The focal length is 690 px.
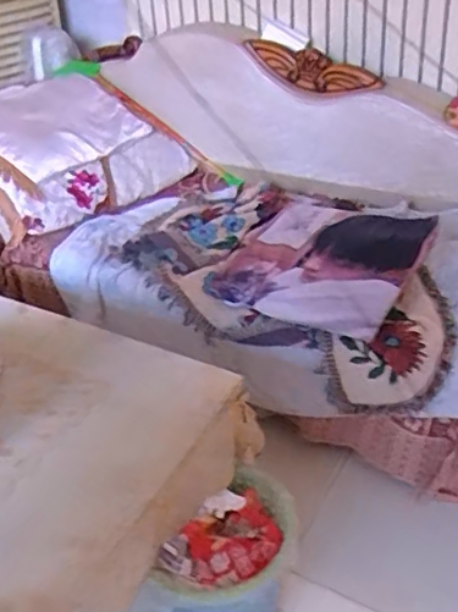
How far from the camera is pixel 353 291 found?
1.450 m

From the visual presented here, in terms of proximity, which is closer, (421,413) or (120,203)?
(421,413)

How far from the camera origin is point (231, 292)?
1.556 m

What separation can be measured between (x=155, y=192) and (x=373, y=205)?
2.092 ft

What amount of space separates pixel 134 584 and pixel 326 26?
1.511 m

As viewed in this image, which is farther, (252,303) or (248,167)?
(248,167)

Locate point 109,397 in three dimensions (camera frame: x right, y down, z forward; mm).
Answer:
(-207, 157, 1210)

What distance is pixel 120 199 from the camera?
6.370 ft

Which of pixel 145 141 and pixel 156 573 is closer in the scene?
pixel 156 573

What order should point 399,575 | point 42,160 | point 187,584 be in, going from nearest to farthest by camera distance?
point 187,584 → point 399,575 → point 42,160

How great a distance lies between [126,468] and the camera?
3.523 feet

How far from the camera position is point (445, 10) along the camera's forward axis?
1808mm

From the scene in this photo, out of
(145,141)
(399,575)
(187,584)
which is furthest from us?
(145,141)

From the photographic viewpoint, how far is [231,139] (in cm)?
213.5

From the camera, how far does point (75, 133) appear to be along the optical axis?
200.7 centimetres

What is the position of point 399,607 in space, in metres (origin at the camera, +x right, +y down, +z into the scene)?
(0.327, 0.574, 1.335)

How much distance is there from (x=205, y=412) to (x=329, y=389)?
406 mm

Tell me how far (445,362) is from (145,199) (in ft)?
3.261

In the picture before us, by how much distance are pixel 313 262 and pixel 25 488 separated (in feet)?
2.557

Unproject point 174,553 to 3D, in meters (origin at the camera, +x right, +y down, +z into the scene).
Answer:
(-0.089, 0.404, 1.152)

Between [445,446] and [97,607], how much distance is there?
80.8cm

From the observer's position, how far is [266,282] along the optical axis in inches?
59.91

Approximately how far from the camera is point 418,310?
1.485 m
